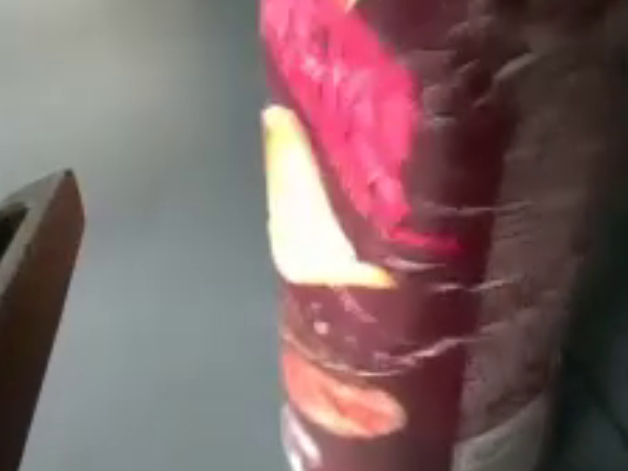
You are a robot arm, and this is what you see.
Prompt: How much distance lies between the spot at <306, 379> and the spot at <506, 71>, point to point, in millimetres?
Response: approximately 88 millimetres

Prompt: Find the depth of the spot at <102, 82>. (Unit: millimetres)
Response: approximately 373 millimetres

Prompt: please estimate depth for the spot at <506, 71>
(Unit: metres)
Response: approximately 0.115 metres

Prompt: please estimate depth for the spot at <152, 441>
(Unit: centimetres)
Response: approximately 25.1 centimetres

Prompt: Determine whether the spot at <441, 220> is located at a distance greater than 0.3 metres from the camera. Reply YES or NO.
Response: NO

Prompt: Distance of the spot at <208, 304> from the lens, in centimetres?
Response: approximately 28.3 centimetres

